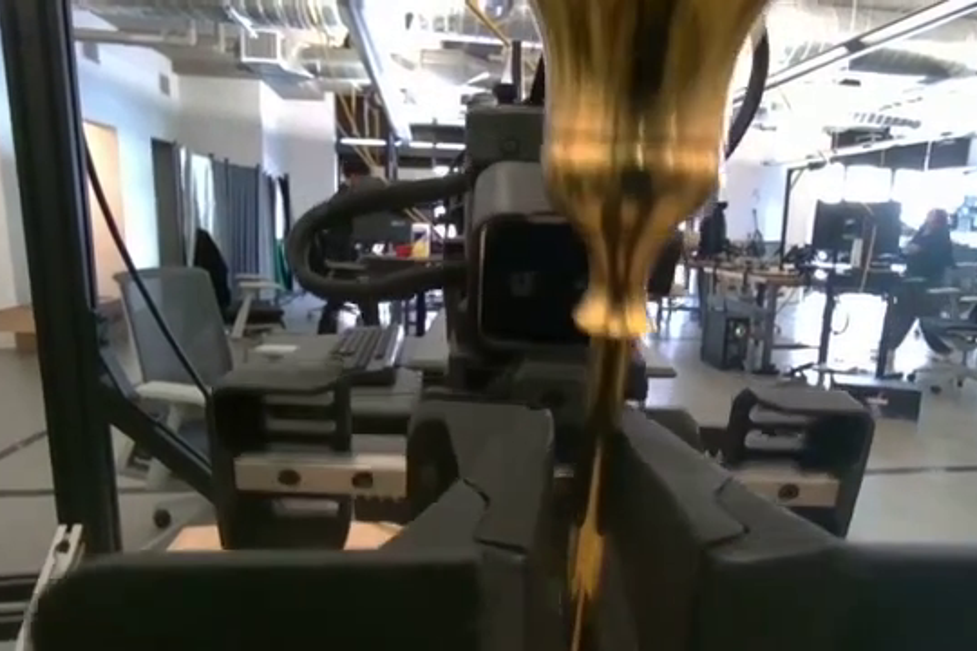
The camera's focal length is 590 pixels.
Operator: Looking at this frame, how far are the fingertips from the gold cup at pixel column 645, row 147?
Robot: roughly 5 centimeters
